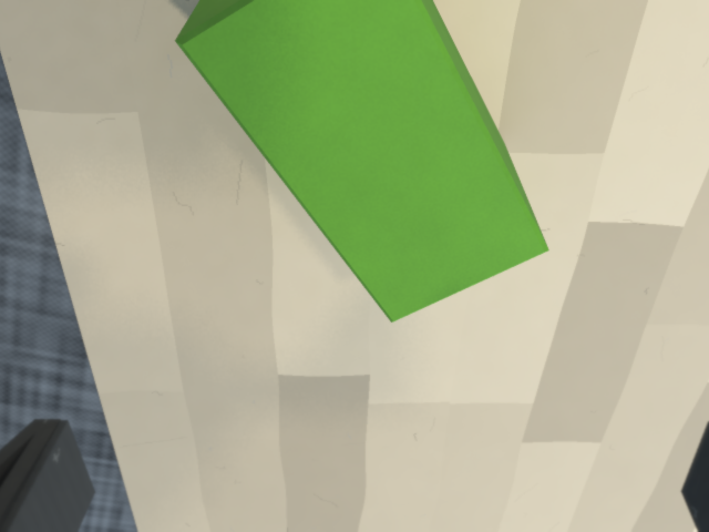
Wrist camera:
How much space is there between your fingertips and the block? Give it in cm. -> It's 8.7 centimetres.
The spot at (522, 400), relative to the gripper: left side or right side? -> Right, that's it.
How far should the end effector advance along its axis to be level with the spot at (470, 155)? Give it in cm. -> Around 8.8 centimetres to go.
